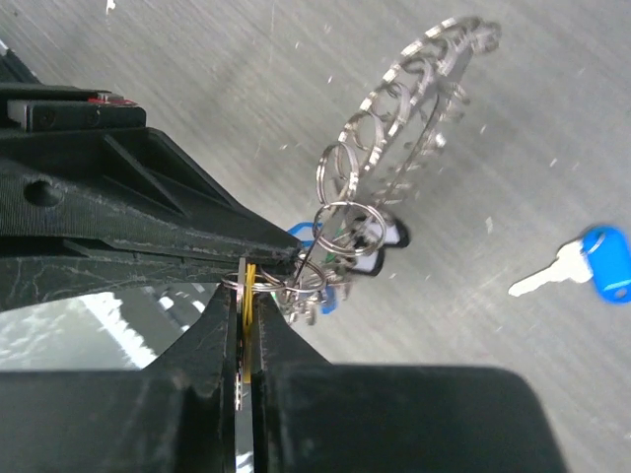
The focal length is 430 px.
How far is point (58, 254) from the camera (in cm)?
12.5
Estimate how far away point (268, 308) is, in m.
0.12
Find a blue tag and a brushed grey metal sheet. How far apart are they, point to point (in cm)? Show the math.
Blue tag: at (618, 286), depth: about 25.2 cm
Brushed grey metal sheet: at (249, 74), depth: about 31.4 cm
Difference in the image plane: about 26.7 cm
Depth difference = 31.4 - 25.2 = 6.2 cm
Total distance = sqrt(difference in the image plane^2 + depth difference^2) = sqrt(26.7^2 + 6.2^2) = 27.4 cm
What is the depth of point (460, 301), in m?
0.29
